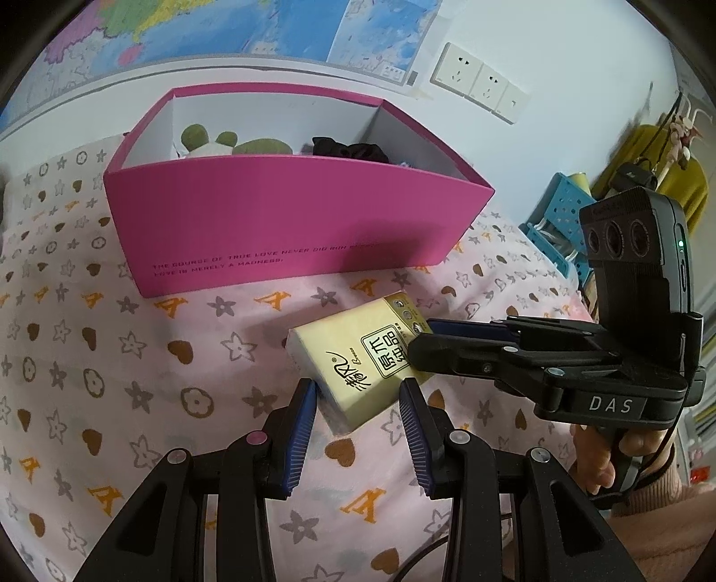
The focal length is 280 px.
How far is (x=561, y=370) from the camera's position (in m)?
0.084

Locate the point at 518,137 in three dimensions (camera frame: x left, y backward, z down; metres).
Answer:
(-0.372, -0.466, -0.413)

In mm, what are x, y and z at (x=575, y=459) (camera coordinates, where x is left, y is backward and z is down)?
(-219, -186, 147)

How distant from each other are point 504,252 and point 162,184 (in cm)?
41.4

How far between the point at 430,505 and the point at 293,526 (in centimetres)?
8.4

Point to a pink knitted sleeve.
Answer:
[667, 515]

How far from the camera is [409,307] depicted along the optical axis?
15.4 centimetres

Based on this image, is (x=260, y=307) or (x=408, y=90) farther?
(x=408, y=90)

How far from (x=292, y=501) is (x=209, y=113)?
1.305 feet

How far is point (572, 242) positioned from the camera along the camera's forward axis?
0.643 meters

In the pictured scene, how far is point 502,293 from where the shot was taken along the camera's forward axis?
29.6 centimetres

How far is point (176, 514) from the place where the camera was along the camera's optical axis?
42mm

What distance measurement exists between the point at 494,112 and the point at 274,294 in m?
0.554

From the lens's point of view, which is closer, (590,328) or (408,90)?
(590,328)

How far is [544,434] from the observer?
0.194 meters

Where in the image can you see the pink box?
(287, 224)

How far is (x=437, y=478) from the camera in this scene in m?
0.066

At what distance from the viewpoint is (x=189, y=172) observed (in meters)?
0.108

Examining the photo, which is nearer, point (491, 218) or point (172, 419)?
point (172, 419)
